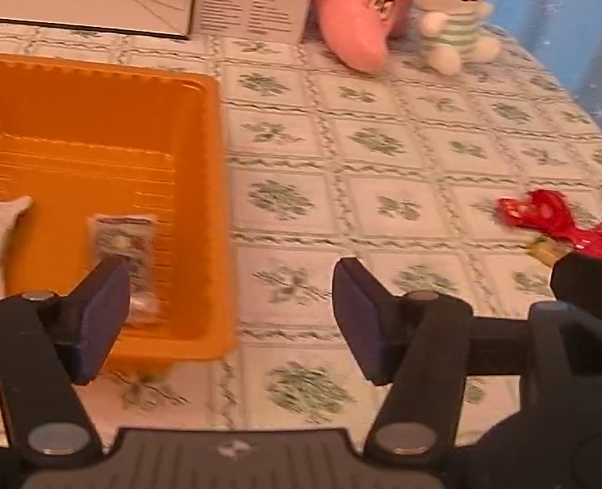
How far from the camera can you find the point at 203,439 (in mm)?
66

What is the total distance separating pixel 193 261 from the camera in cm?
35.7

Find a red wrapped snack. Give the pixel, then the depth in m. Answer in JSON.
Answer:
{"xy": [559, 222], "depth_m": 0.509}

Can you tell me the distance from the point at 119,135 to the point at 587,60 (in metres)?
0.894

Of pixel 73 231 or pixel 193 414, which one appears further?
pixel 73 231

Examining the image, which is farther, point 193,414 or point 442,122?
point 442,122

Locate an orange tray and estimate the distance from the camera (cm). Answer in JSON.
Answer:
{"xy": [196, 131], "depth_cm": 44.1}

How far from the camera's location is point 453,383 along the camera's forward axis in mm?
79

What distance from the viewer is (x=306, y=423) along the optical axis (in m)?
0.341

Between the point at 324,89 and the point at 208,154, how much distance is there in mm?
257

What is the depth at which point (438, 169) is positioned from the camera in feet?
1.799

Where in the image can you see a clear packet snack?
[124, 250]

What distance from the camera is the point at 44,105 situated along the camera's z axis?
44.0 centimetres

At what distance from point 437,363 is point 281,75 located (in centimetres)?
56.6

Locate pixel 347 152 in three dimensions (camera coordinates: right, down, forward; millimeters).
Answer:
(43, -83, 536)

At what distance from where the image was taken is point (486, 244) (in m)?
0.489

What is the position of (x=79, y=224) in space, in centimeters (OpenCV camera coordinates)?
(-15.8, -1.1, 40.5)

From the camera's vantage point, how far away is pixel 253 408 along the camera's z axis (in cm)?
34.0

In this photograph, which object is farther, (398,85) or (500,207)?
(398,85)

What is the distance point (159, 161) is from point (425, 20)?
0.381 meters
